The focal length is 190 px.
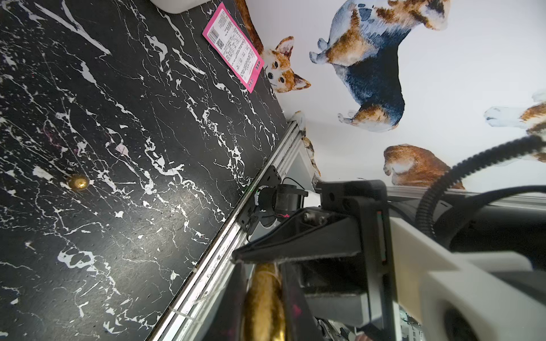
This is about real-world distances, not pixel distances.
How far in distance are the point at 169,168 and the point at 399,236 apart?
0.370 metres

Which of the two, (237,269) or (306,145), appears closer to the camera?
(237,269)

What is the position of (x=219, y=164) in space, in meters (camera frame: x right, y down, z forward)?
(-0.111, -0.005, 0.453)

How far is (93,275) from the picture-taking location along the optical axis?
11.25 inches

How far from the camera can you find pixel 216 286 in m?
0.447

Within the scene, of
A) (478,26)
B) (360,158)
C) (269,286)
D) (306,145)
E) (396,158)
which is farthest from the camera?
(306,145)

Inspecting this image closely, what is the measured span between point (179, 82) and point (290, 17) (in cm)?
33.1

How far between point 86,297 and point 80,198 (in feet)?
0.450

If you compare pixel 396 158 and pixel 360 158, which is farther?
pixel 360 158

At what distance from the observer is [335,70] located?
519 millimetres

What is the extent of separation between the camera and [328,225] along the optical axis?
119mm

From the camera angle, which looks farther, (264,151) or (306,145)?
(306,145)

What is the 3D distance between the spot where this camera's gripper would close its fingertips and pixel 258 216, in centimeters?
44.3

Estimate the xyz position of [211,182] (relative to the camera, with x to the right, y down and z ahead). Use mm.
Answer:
(-127, 33, 435)

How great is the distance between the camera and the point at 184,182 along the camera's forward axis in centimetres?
39.0

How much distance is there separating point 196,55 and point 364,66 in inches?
15.81

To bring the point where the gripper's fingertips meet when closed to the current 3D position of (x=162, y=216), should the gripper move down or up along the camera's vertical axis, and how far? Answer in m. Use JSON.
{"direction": "down", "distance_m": 0.038}

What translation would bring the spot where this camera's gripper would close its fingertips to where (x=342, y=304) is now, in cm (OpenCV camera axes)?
(4.3, 2.3, 1.3)

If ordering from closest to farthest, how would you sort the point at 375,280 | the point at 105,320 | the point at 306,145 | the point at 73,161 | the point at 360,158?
the point at 375,280, the point at 73,161, the point at 105,320, the point at 360,158, the point at 306,145

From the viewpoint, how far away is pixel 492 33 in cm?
34.7

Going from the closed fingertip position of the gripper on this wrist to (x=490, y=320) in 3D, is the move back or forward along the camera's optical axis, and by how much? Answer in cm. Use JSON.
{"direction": "back", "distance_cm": 4.1}

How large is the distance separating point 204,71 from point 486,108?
24.60 inches

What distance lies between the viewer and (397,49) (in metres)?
0.427

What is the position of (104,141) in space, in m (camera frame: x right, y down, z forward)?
(-0.250, -0.036, 0.294)

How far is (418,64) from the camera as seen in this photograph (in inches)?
16.80

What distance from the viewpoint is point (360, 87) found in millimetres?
516

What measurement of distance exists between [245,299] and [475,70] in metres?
0.582
